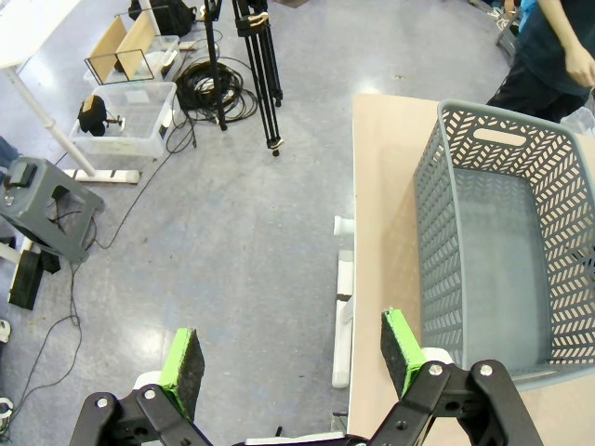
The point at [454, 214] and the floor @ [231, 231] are 1128 mm apart.
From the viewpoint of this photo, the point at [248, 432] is 1057 mm away.
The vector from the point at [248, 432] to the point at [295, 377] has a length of 275 mm.
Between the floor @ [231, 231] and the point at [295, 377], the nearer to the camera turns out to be the point at [295, 377].
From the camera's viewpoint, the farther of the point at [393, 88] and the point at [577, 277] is the point at [393, 88].
